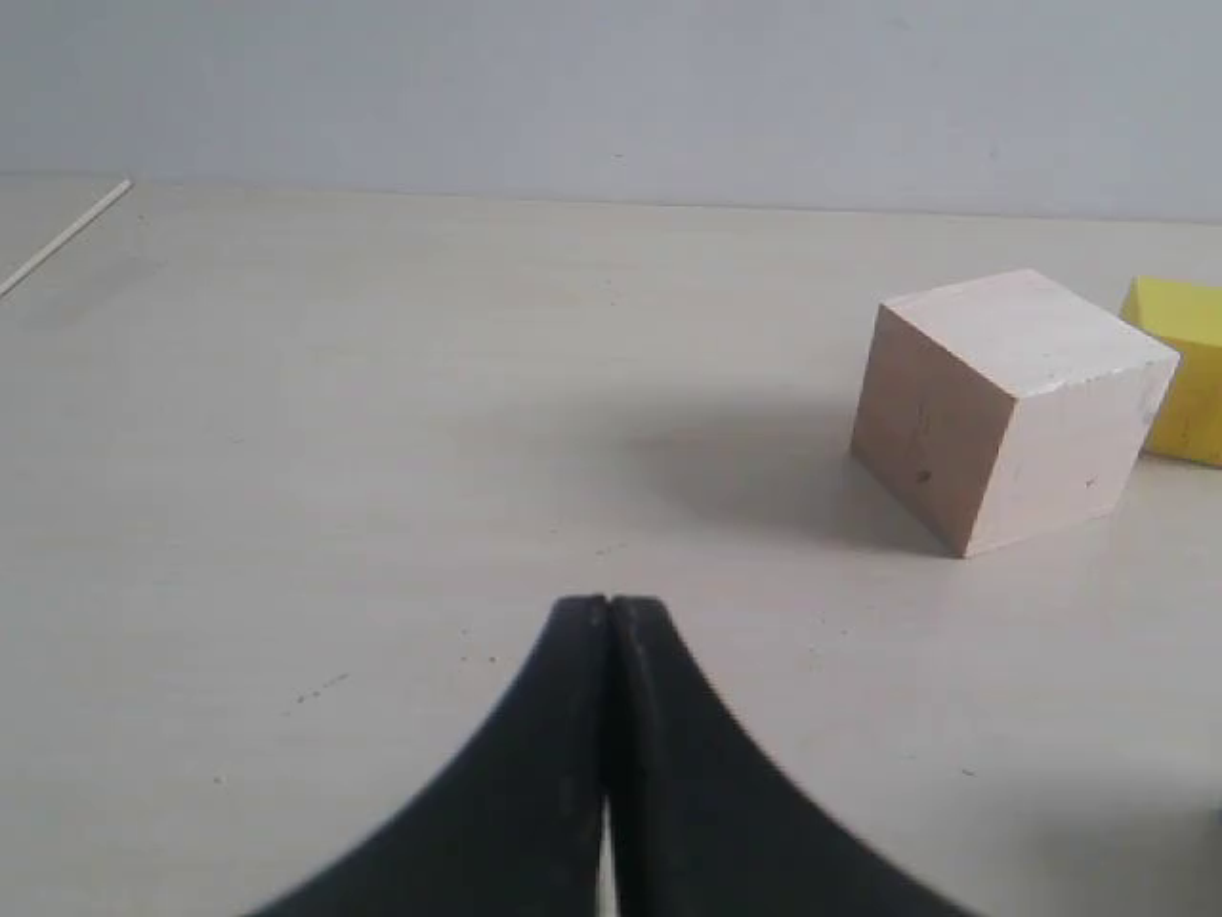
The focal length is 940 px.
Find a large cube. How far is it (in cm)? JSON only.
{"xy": [1005, 402], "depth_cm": 34.0}
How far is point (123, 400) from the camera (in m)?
0.460
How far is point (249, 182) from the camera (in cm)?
68.0
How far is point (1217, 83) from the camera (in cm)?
60.8
